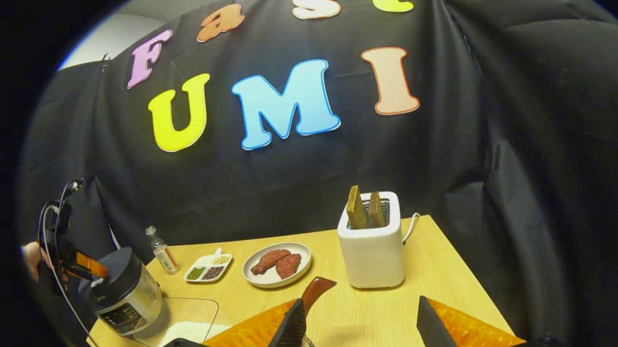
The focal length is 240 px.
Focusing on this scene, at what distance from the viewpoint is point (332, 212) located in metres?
0.83

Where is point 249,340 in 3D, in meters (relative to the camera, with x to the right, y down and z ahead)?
(-0.036, 0.089, 0.083)

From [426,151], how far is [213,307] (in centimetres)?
88.8

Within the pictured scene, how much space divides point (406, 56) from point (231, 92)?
0.66 m

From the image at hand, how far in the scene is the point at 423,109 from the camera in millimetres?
747

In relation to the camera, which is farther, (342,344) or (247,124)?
(247,124)

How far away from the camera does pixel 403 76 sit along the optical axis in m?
0.73

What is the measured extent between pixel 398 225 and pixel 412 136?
0.50 meters

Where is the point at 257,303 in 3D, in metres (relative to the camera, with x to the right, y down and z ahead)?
(-0.139, 0.336, 0.462)

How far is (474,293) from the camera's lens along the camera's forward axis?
0.30m

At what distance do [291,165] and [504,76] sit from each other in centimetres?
83.2

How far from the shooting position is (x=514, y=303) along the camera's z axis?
17.05 inches

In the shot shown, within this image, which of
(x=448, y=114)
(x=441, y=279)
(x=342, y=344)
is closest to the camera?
(x=342, y=344)

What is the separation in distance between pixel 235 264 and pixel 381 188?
0.59m

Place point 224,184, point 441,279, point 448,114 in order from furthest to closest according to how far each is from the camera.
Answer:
point 224,184
point 448,114
point 441,279

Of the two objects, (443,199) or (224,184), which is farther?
(224,184)

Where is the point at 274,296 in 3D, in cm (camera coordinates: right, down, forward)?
(-9.7, 32.1, 47.8)

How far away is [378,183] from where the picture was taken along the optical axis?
0.80 metres

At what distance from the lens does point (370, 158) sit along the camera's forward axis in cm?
78.9

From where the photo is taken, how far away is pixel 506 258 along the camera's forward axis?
0.53 m

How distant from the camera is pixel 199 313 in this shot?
0.45 meters

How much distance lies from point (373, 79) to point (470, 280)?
76.0 centimetres

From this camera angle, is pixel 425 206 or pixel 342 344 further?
pixel 425 206
